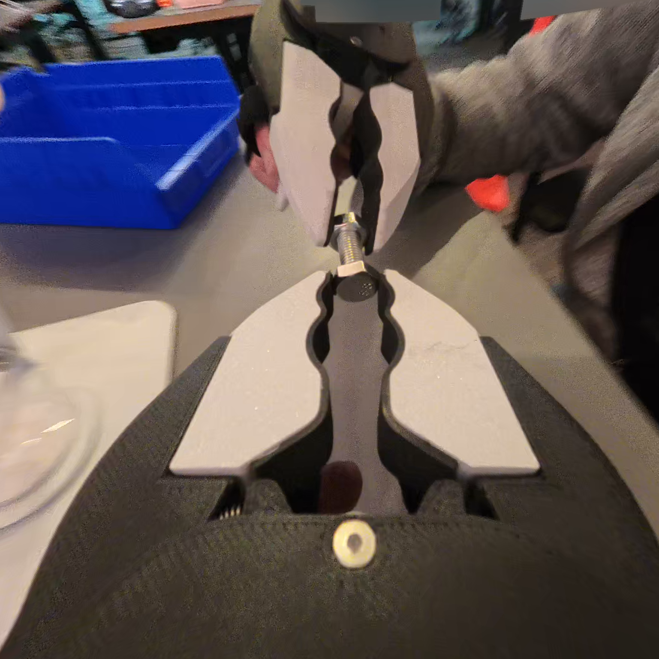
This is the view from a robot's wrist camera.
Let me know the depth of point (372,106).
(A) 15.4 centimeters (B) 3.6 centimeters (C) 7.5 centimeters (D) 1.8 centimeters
(A)
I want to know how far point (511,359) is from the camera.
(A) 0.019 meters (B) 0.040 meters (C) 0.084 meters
(C)
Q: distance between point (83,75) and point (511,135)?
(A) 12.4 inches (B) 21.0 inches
(B)
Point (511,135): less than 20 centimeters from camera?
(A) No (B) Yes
(A)
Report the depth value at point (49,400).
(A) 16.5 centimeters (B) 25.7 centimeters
(B)
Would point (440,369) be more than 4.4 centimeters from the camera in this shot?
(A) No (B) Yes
(B)
